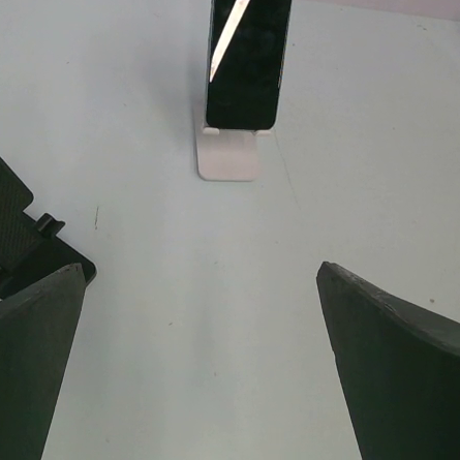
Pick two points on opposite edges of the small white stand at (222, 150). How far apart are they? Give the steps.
True size ≈ 7.1 cm
Edge pixels: (196, 143), (259, 160)
Size in the image = √((259 − 196)² + (160 − 143)²) = 65 px
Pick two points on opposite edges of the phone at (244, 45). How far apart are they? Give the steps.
True size ≈ 6.9 cm
Edge pixels: (210, 43), (284, 48)
Size in the image = √((284 − 210)² + (48 − 43)²) = 74 px
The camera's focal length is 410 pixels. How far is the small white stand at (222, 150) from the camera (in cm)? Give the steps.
Depth = focal length × true size / size in the image = 410 × 7.1 / 65 = 44.8 cm
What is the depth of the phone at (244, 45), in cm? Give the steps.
Depth = focal length × true size / size in the image = 410 × 6.9 / 74 = 38.2 cm
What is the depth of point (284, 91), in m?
0.503
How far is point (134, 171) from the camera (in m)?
0.421
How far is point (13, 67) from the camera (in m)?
0.463
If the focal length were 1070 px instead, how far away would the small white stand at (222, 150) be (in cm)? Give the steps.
Depth = focal length × true size / size in the image = 1070 × 7.1 / 65 = 116.9 cm
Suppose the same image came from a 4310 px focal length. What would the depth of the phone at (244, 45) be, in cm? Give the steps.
Depth = focal length × true size / size in the image = 4310 × 6.9 / 74 = 401.9 cm
